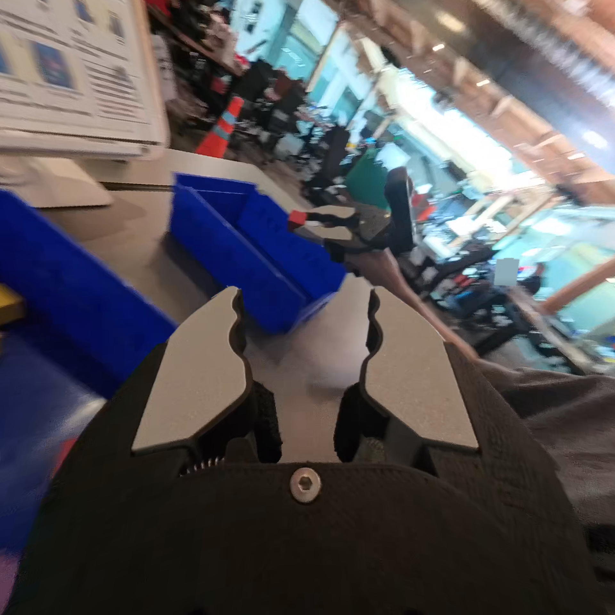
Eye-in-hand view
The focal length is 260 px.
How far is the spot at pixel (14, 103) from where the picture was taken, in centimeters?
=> 24.6 cm
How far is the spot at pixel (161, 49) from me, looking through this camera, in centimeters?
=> 204.1 cm
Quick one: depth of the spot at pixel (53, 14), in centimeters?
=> 26.3 cm
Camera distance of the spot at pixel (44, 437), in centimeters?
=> 20.3 cm
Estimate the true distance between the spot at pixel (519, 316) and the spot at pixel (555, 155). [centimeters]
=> 445.0 cm
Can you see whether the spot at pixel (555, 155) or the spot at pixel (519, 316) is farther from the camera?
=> The spot at pixel (555, 155)
